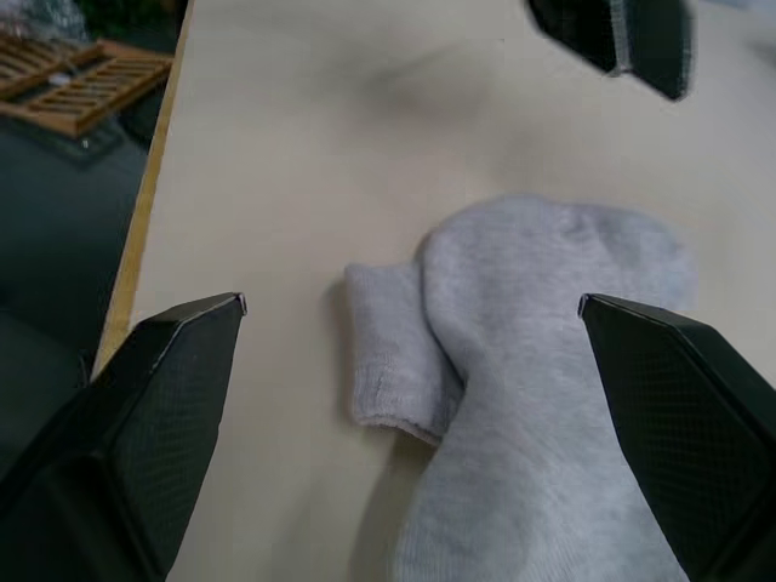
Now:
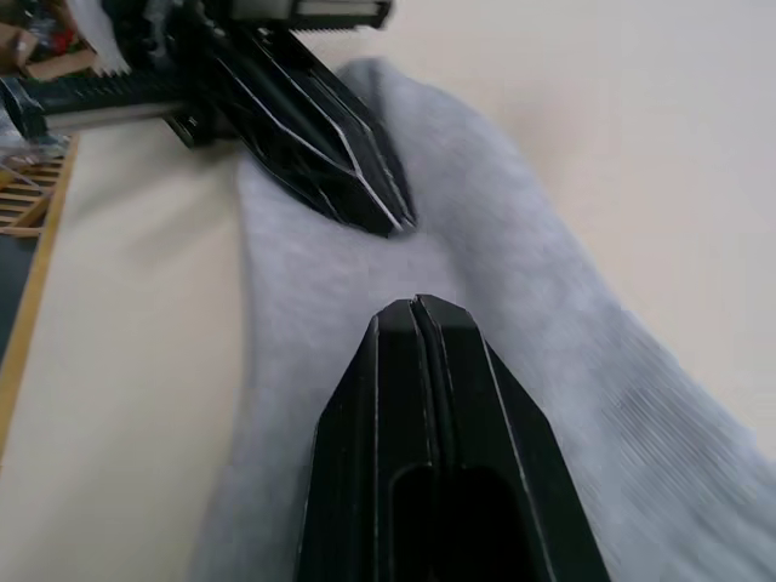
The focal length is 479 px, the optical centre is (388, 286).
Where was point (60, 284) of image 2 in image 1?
[161, 232]
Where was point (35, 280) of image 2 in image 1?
[142, 223]
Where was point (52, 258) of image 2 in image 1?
[156, 209]
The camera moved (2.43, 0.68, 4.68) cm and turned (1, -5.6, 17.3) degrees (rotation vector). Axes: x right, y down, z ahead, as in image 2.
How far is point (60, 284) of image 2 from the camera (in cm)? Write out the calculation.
Same point in image 1: (161, 232)
Lens distortion: small
Without the rotation = (161, 232) rotated by (-1, 5.6, -17.3) degrees = (211, 303)
Shift in x = 211 - 60 = 151 px
Pixels from centre = 211 - 388 = -177 px
Depth = (focal length * move right - pixels from centre * move ahead) / shift = (479 * 2.43 - (-177) * 4.68) / 151 = (1163.97 - (-828.36)) / 151 = 1992.33 / 151 = 13.2 cm
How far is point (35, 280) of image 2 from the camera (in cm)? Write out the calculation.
Same point in image 1: (142, 223)
Lens distortion: small
Without the rotation = (142, 223) rotated by (-1, 5.6, -17.3) degrees = (192, 300)
Shift in x = 192 - 35 = 157 px
Pixels from centre = 192 - 388 = -196 px
Depth = (focal length * move right - pixels from centre * move ahead) / shift = (479 * 2.43 - (-196) * 4.68) / 157 = (1163.97 - (-917.28)) / 157 = 2081.25 / 157 = 13.3 cm
